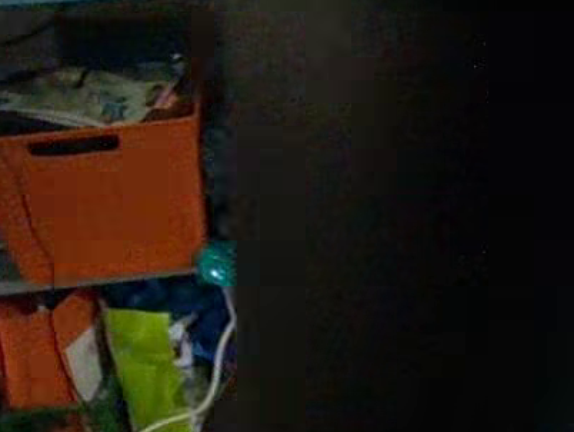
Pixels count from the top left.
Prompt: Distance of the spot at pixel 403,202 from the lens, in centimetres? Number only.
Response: 5.5

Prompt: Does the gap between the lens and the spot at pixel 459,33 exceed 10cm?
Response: No.

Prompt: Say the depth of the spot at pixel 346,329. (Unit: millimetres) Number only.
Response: 61

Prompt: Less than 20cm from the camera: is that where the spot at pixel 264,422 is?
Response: Yes.

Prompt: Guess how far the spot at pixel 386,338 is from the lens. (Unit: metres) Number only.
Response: 0.059

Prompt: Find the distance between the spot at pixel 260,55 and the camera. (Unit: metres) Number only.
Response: 0.055

